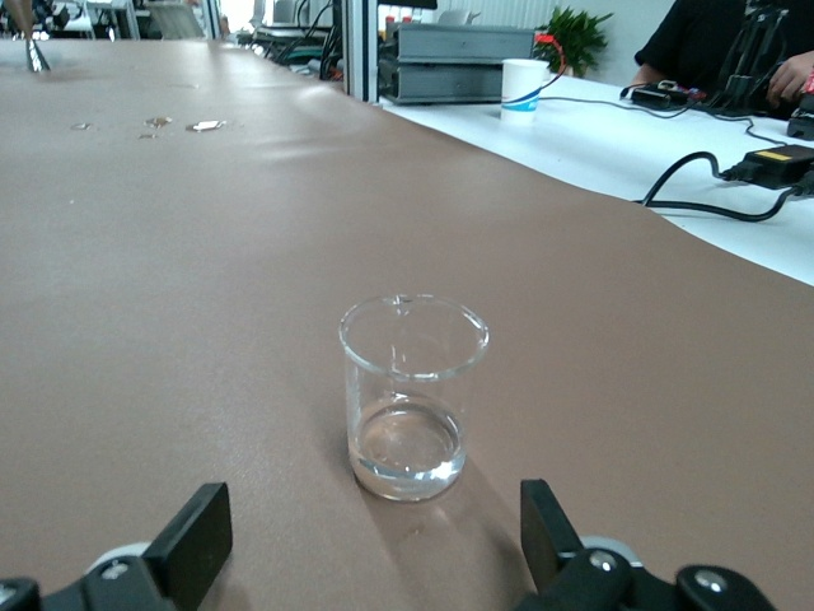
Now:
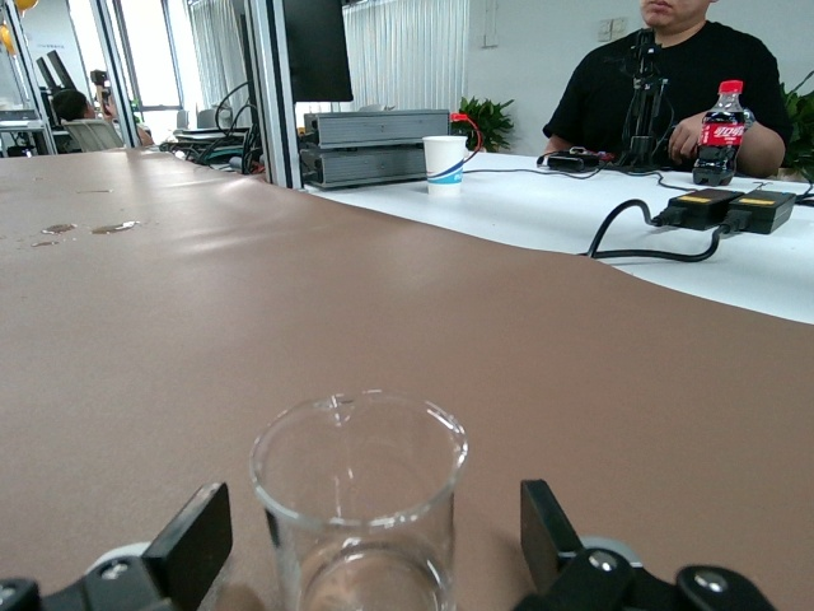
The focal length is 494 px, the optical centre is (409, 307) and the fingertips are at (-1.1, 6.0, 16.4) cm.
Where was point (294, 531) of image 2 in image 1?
[362, 381]
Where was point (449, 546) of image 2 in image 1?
[466, 412]
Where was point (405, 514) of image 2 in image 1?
[438, 374]
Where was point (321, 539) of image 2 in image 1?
[375, 396]
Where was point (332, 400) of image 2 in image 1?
[396, 298]
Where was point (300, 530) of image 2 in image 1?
[368, 374]
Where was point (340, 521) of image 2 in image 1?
[395, 370]
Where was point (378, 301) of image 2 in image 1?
[437, 223]
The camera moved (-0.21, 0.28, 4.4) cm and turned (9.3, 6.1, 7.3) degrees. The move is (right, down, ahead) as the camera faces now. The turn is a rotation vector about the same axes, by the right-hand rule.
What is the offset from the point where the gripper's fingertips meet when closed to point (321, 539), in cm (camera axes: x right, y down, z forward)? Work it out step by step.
In image 1: (375, 396)
Lens distortion: small
With the camera's turn undone = (375, 396) rotated by (-9.3, -6.1, -7.3) degrees = (336, 491)
Disparity in y = 491 - 539 = -48 px
Pixels from centre = 491 - 307 = 184 px
Depth = (focal length * move down - pixels from centre * move ahead) / disparity = (494 * 0.28 - 184 * 4.4) / (-48) = (138.32 - 809.6) / (-48) = -671.28 / (-48) = 14.0 cm
Right of the camera = (x - centre x) * depth / focal length = (321 - 409) * 14.0 / 494 = -2.5 cm
Down from the camera = (y - centre y) * depth / focal length = (539 - 307) * 14.0 / 494 = 6.6 cm
Offset = (right, down, depth) - fingertips = (-2.5, 6.6, 14.0) - (-1.1, 6.0, 16.4) = (-1.4, 0.6, -2.4) cm
Between the fingers? yes
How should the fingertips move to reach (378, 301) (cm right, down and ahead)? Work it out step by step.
In image 1: (437, 223)
Lens distortion: small
With the camera's turn undone = (437, 223) rotated by (-9.3, -6.1, -7.3) degrees = (379, 304)
Disparity in y = 304 - 301 = 3 px, too small to triangulate
Depth: about 34.2 cm
Right of the camera = (x - centre x) * depth / focal length = (378 - 409) * 34.2 / 494 = -2.1 cm
Down from the camera = (y - centre y) * depth / focal length = (301 - 307) * 34.2 / 494 = -0.4 cm
Offset = (right, down, depth) - fingertips = (-2.1, -0.4, 34.2) - (-1.1, 6.0, 16.4) = (-1.0, -6.4, 17.8) cm
Between the fingers? no
